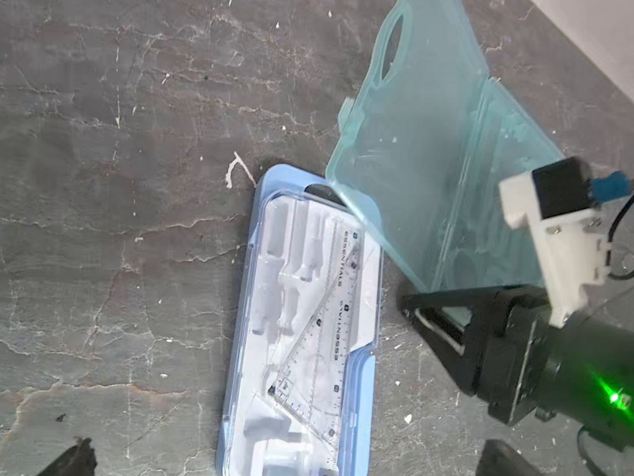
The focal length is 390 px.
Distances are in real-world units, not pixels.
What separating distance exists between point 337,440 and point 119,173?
211 millimetres

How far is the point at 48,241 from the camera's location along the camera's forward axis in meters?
0.201

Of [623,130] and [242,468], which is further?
[623,130]

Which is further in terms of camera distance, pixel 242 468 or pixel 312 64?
pixel 312 64

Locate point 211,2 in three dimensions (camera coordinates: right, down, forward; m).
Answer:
(-0.078, -0.159, 0.284)

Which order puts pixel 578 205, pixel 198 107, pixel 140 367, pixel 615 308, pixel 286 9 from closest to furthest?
pixel 140 367 < pixel 578 205 < pixel 198 107 < pixel 286 9 < pixel 615 308

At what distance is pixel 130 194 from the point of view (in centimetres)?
22.8

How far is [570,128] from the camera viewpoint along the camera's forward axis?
546mm

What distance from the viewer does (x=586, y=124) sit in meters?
0.572

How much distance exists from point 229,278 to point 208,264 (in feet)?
0.053

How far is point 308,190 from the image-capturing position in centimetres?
28.4

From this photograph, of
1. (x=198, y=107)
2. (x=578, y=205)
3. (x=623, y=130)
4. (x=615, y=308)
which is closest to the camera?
(x=578, y=205)

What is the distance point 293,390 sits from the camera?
244 millimetres

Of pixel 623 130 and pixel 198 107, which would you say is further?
pixel 623 130

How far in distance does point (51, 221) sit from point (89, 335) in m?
0.062

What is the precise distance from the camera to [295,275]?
25.6 centimetres

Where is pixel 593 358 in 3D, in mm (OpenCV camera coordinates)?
(149, 62, 225)

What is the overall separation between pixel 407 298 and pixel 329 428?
0.370ft

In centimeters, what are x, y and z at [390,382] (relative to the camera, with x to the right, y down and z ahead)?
(5.6, 10.7, 31.1)

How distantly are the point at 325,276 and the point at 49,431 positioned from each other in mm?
177

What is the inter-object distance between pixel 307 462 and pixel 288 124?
0.725ft

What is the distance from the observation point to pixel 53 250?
0.662ft

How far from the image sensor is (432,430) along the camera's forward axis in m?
0.325
